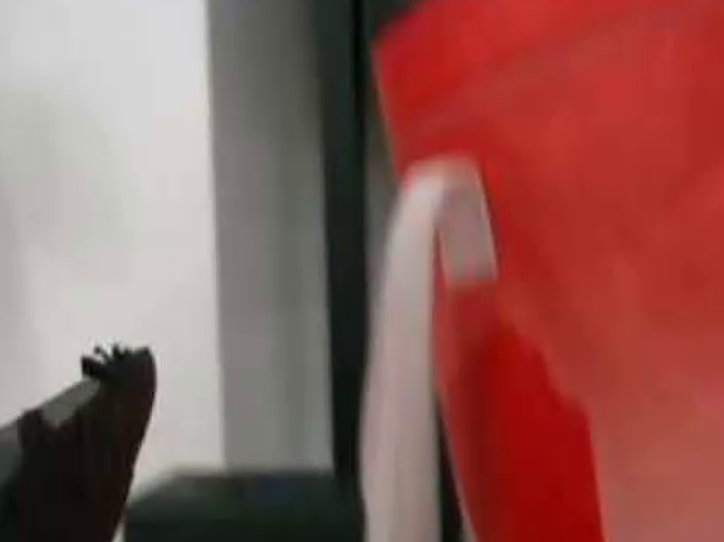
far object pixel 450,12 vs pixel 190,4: Pixel 190,4
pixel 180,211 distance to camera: 0.87 m
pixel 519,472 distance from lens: 0.20 m
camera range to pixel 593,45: 0.18 m
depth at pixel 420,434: 0.23 m
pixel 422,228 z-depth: 0.22 m
